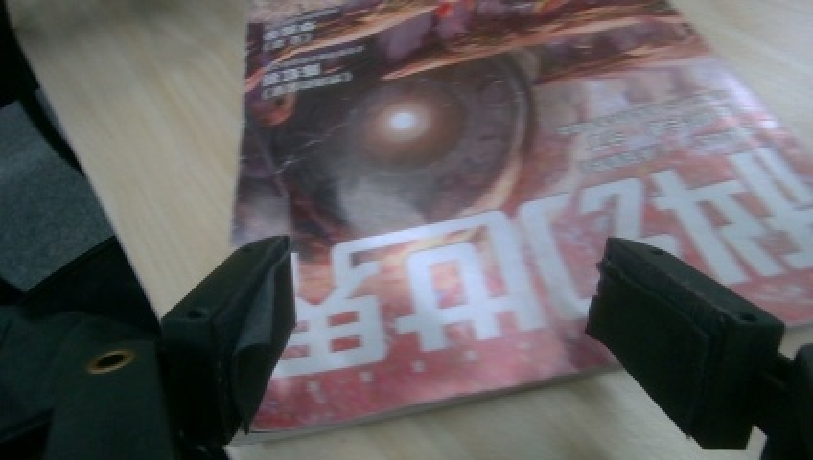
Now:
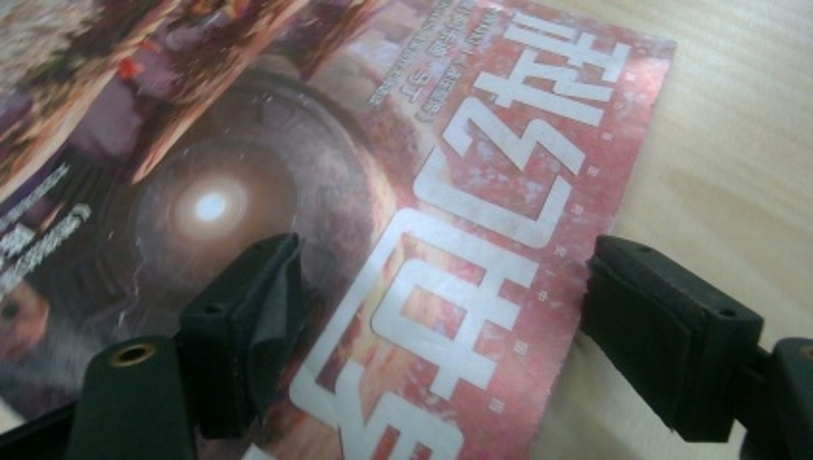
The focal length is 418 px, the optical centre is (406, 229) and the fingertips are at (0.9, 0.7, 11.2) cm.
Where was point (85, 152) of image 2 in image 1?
[378, 46]
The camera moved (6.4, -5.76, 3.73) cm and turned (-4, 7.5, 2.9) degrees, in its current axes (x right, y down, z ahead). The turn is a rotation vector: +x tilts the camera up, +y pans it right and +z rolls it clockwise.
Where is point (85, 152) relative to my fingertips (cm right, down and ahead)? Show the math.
In image 1: (378, 46)
Lens distortion: small
Without the rotation = (378, 46) rotated by (4, -7.5, -2.9) degrees = (310, 9)
Parallax in x = 310 - 85 = 225 px
Pixels from centre = 310 - 406 = -96 px
Depth = (focal length × move right - pixels from centre × move ahead) / parallax = (418 × 6.4 - (-96) × 3.73) / 225 = (2675.2 - (-358.08)) / 225 = 3033.28 / 225 = 13.5 cm
Right of the camera = (x - centre x) × depth / focal length = (85 - 406) × 13.5 / 418 = -10.4 cm
Down from the camera = (y - centre y) × depth / focal length = (152 - 229) × 13.5 / 418 = -2.5 cm
From the fingertips = (right, down, depth) - fingertips = (-10.4, -2.5, 13.5) - (0.9, 0.7, 11.2) = (-11.3, -3.2, 2.3) cm
Would the fingertips close on that exact spot? no
